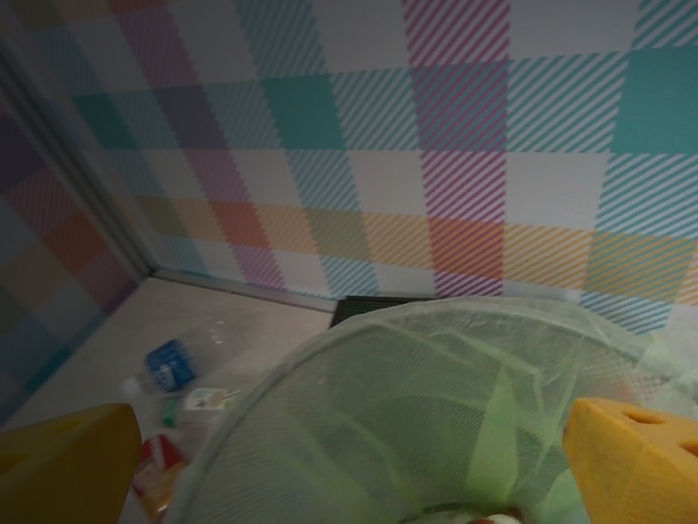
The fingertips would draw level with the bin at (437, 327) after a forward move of 0.143 metres.
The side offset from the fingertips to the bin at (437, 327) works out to 0.053 metres right.
